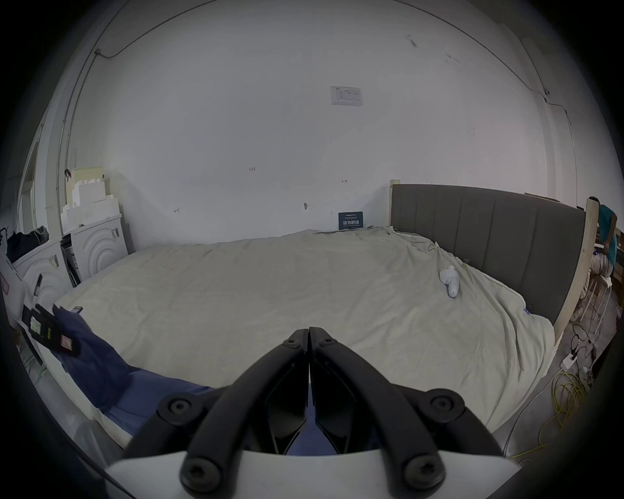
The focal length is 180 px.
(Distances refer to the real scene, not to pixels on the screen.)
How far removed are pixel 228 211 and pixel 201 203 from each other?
0.216 m

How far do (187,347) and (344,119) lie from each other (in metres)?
1.410

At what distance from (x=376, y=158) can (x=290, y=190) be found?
0.646 meters

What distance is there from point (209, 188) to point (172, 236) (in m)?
0.510

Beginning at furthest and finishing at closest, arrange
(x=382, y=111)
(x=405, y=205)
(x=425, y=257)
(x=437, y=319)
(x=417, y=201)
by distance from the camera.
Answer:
(x=382, y=111), (x=405, y=205), (x=417, y=201), (x=425, y=257), (x=437, y=319)

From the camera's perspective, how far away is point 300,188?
117.6 cm

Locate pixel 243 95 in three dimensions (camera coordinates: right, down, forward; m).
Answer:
(-0.472, -1.065, 0.924)

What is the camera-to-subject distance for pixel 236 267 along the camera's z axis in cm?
71.1

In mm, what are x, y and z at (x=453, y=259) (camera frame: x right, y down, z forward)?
(508, 35, 542)

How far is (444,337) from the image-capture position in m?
0.302

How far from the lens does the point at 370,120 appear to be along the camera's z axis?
1.049 meters

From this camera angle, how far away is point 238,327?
389mm

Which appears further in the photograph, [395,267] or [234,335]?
[395,267]

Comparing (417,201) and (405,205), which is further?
(405,205)

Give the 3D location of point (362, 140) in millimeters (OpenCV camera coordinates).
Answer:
(342, -754, 1097)

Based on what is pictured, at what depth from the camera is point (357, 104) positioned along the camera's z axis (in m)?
1.007

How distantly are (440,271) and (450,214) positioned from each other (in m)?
0.262

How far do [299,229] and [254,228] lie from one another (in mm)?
307

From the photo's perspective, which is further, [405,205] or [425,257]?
[405,205]

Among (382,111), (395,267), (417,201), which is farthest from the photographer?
(382,111)

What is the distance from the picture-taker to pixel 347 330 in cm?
37.3

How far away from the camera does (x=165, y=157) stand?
99.2 centimetres

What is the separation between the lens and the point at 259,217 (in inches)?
47.75
